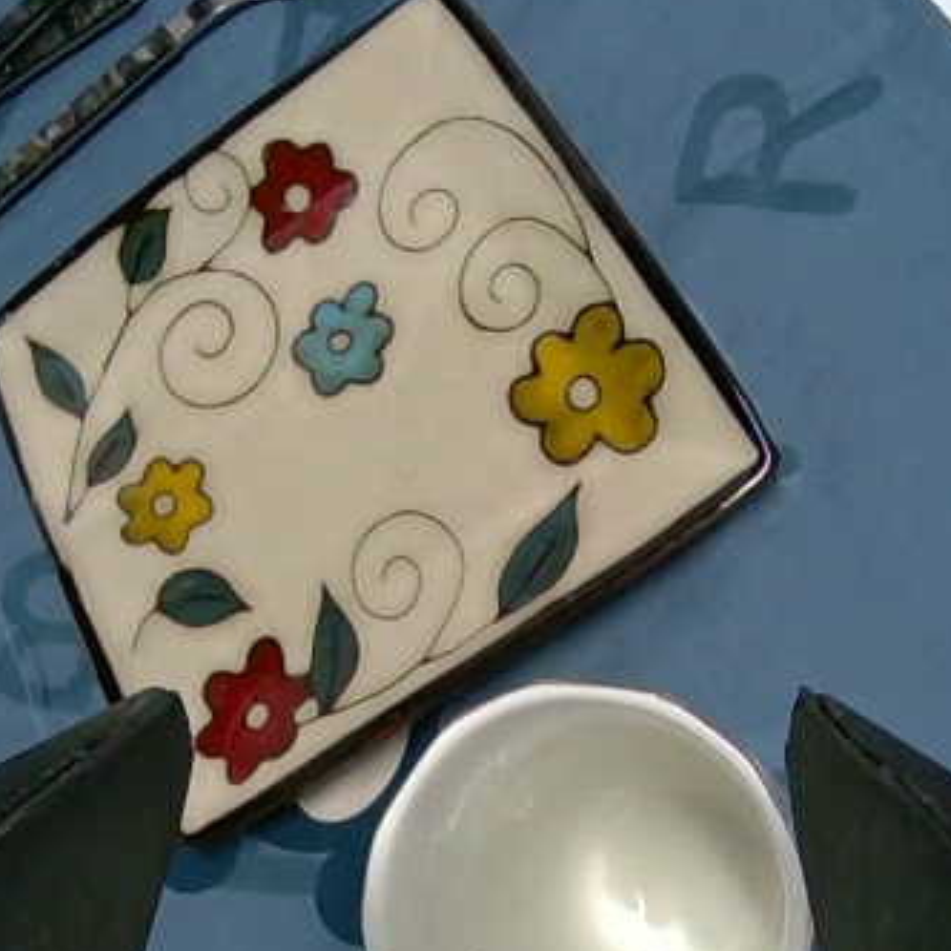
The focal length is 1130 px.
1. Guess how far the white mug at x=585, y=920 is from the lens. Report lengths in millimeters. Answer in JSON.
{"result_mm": 236}
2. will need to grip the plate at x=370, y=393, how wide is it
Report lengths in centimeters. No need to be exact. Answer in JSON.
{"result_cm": 21}
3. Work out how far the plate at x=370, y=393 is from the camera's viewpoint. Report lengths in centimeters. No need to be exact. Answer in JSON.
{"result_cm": 36}
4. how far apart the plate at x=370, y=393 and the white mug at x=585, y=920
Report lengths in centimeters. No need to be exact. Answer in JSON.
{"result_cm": 19}
